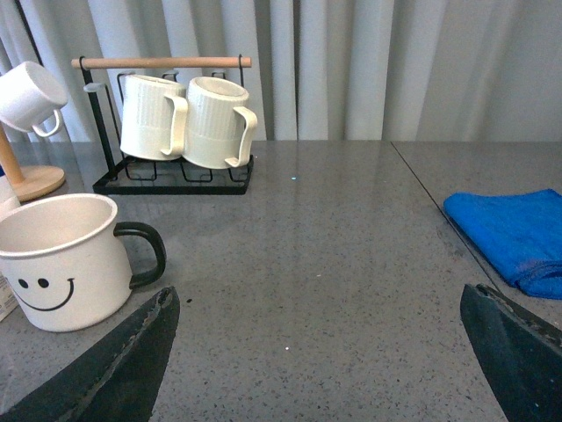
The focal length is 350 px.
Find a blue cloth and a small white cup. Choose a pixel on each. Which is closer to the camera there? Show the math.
Blue cloth: pixel (515, 230), depth ~ 38.2 cm
Small white cup: pixel (154, 103), depth ~ 43.2 cm
Compare the depths: 38.2 < 43.2
Answer: blue cloth
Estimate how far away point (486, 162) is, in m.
0.61
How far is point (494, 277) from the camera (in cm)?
34.5
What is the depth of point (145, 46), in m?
0.66
